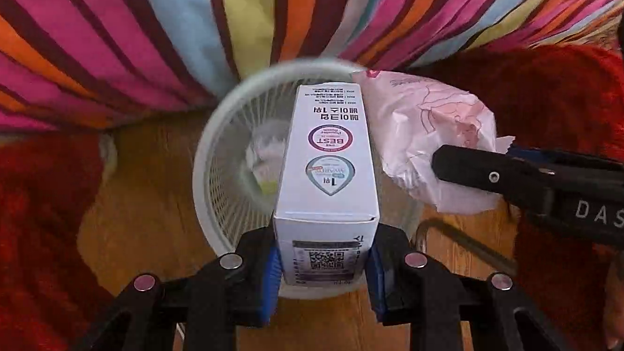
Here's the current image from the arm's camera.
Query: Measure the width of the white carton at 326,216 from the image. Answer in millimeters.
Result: about 29 mm
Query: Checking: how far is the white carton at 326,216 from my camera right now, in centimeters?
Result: about 7.6 cm
